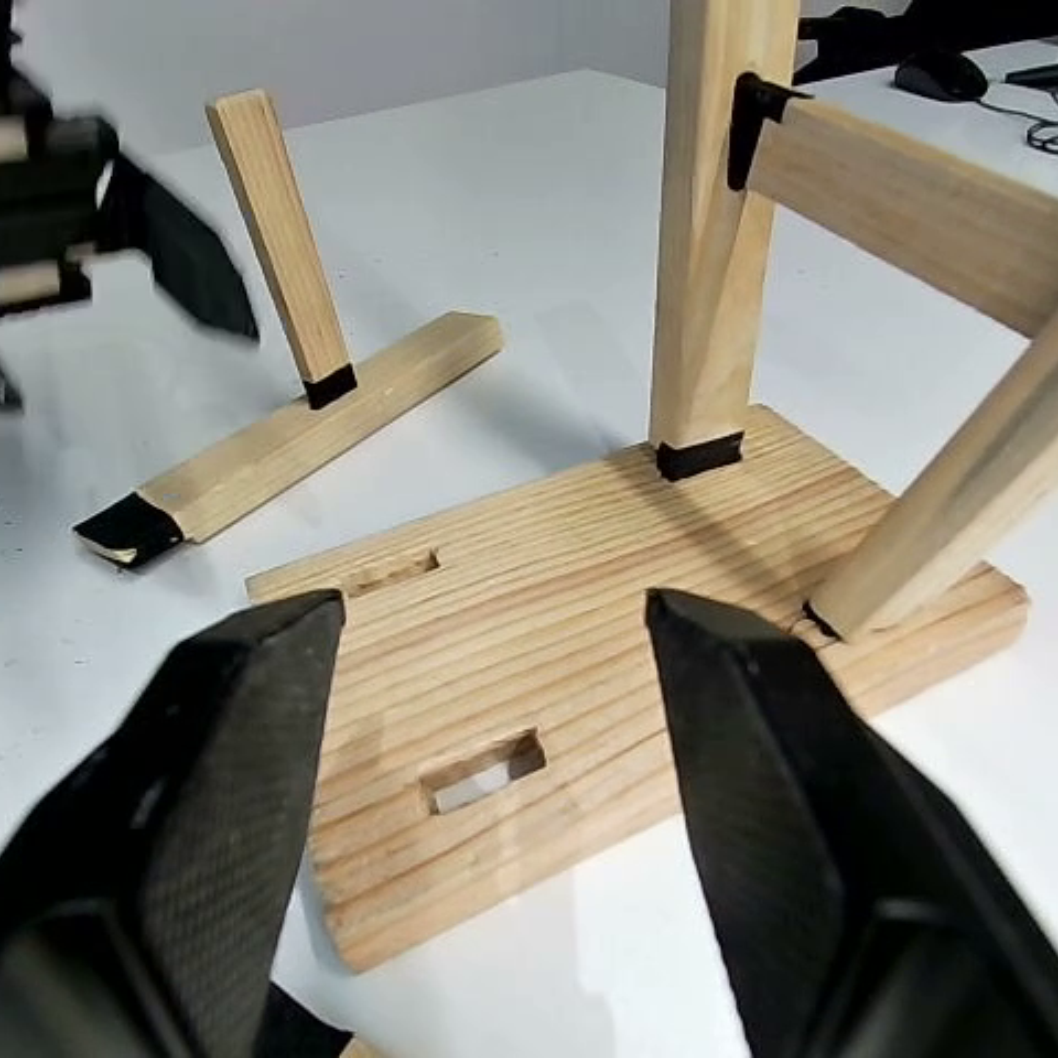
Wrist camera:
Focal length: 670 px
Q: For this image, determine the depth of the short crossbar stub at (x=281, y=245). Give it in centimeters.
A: About 27.6 cm.
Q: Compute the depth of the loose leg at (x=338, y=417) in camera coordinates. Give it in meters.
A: It's roughly 0.327 m from the lens.
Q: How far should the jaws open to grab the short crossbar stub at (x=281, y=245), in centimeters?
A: Best guess: 2.4 cm.
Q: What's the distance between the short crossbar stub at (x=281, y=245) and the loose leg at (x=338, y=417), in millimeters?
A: Close to 79 mm.
